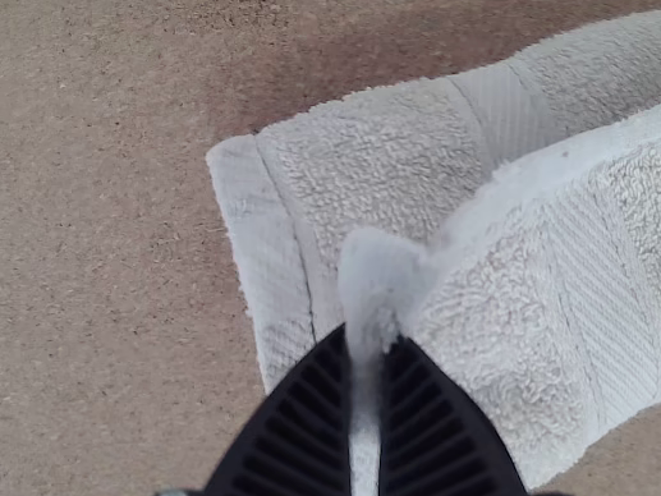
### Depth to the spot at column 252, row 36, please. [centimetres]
approx. 19.9 centimetres

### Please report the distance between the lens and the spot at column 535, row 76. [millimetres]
approx. 161 millimetres

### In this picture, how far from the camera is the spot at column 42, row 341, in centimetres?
approx. 19.3 centimetres

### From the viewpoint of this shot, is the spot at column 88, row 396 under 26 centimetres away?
yes

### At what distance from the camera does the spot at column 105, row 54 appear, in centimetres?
approx. 19.9 centimetres

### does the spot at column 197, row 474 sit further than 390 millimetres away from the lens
no

